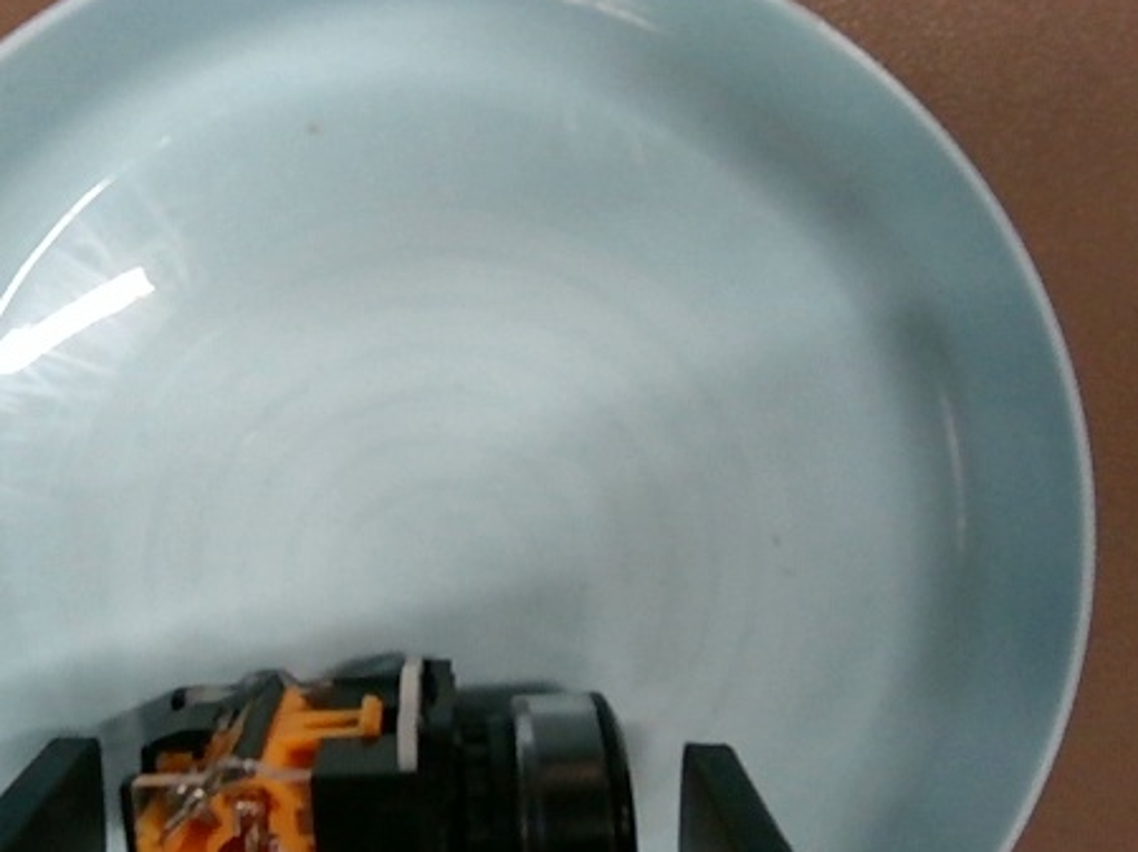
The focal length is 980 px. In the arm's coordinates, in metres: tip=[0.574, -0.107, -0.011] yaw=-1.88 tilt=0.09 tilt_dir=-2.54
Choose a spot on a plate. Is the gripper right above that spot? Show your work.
Plate: pixel (471, 286)
Spot straight below the gripper: (391, 795)
Error right in the picture ~ 0.015 m
Error up in the picture ~ 0.085 m
Picture right, in the arm's axes = (cos(yaw), sin(yaw)) = (cos(-1.88), sin(-1.88)) = (-0.304, -0.953)
Picture up, in the arm's axes = (-sin(yaw), cos(yaw)) = (0.953, -0.304)
Move = error right * picture right + error up * picture up = 0.015 * (-0.304, -0.953) + 0.085 * (0.953, -0.304) = (0.076, -0.040) m
New position = tip + move = (0.574, -0.107) + (0.076, -0.040) = (0.650, -0.147) m
Distance to move = sqrt(0.076**2 + (-0.040)**2) = 0.086 m
Lined up (within 0.02 m)? 0.086 >= 0.02, so no
